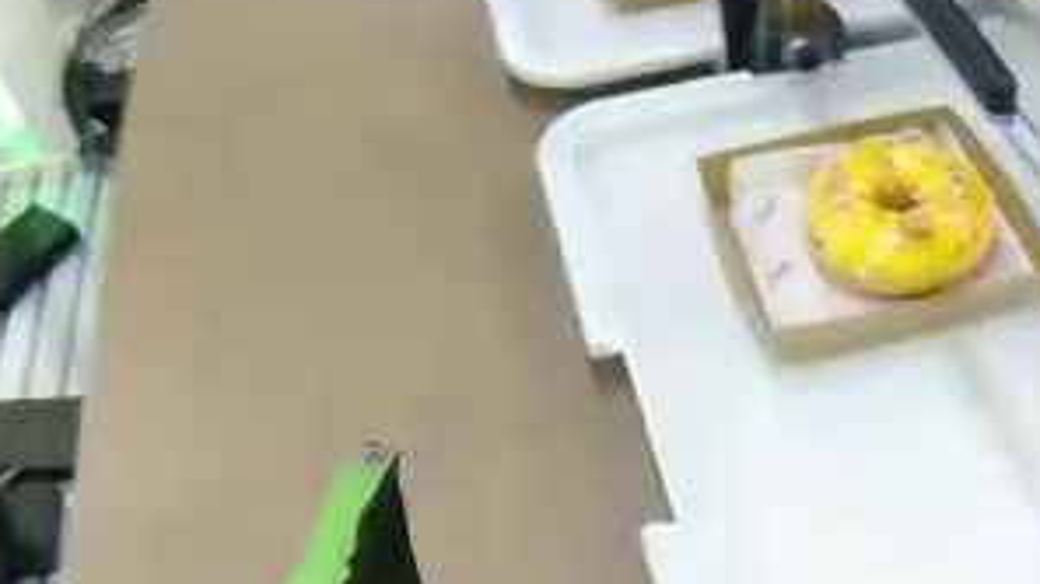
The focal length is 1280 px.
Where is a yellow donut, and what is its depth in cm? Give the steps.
Pixel: (901, 218)
Endpoints: (810, 216), (996, 216)
Span in pixels = 996 - 810 = 186 px
Physical span ~ 8.9 cm
Depth = focal length * physical span / span in pixels = 1280 * 8.9 / 186 = 61.2 cm
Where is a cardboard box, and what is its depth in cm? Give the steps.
Pixel: (1020, 271)
Endpoints: (727, 267), (1019, 194)
Span in pixels = sqrt((1019 - 727)**2 + (267 - 194)**2) = 301 px
Physical span ~ 14.8 cm
Depth = focal length * physical span / span in pixels = 1280 * 14.8 / 301 = 62.9 cm
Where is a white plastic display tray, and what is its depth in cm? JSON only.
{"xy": [873, 561], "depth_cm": 48.5}
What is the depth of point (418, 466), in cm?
54.7
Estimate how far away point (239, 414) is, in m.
0.575
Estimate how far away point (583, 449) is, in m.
0.549
